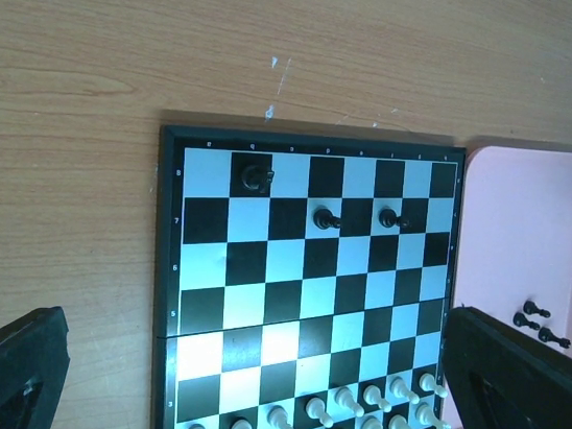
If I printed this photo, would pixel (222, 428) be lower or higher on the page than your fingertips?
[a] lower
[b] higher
[a] lower
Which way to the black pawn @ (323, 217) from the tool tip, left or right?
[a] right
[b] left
[a] right
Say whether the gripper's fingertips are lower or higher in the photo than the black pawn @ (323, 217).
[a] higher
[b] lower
[b] lower
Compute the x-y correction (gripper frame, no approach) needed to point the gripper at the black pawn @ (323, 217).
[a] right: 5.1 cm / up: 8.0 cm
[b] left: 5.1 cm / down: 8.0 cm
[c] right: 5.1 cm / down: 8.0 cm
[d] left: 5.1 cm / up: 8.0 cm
[c] right: 5.1 cm / down: 8.0 cm
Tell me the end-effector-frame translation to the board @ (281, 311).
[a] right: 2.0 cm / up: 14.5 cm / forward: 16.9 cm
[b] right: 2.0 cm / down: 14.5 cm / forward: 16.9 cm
[b] right: 2.0 cm / down: 14.5 cm / forward: 16.9 cm
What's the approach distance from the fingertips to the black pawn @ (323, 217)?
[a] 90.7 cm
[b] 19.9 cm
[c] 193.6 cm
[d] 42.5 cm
[b] 19.9 cm
